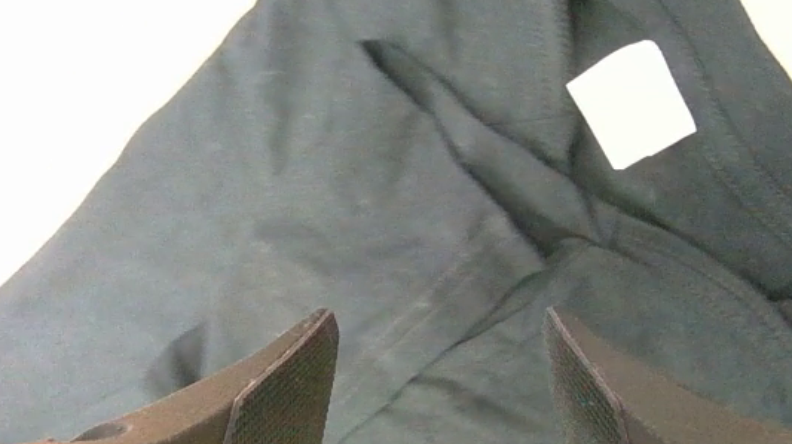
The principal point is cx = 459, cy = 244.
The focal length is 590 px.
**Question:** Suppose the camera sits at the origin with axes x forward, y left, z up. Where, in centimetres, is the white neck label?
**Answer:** (17.7, -5.1, 4.4)

